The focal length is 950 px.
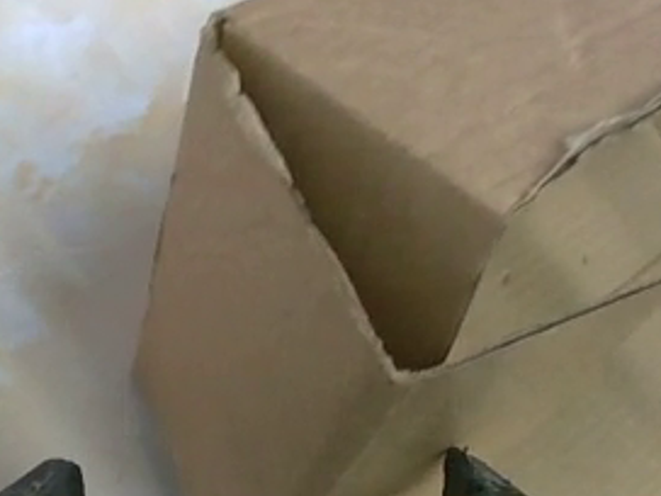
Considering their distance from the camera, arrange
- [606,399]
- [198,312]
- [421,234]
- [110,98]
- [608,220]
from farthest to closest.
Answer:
[608,220], [606,399], [110,98], [198,312], [421,234]

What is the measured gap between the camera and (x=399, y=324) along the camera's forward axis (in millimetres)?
117

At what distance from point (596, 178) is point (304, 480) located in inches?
6.90

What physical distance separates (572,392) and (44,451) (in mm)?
135

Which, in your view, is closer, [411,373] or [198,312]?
[411,373]

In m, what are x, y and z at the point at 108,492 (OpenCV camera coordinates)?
(-0.043, 0.048, 0.179)

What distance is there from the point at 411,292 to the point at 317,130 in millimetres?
23

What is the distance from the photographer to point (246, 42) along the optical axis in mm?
120

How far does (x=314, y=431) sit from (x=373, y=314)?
1.9 cm

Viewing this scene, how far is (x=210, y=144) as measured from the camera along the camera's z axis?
0.426 ft

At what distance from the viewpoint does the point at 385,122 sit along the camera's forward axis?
0.112 meters

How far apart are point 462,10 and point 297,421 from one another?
0.059 m

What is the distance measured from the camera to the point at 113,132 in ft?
0.692

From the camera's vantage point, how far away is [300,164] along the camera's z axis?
0.394ft

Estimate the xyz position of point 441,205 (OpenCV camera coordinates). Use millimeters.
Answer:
(12, -5, 108)

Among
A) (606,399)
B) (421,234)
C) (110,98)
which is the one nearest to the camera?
(421,234)

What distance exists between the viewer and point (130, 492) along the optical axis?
0.594 ft

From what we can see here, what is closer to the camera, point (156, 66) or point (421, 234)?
point (421, 234)

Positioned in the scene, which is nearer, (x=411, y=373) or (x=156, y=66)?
(x=411, y=373)

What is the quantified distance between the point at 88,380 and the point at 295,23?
0.094 m

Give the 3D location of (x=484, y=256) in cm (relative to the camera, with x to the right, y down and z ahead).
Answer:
(1.7, 0.1, 10.6)

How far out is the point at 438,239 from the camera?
110 mm

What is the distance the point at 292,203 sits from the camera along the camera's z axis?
0.118m
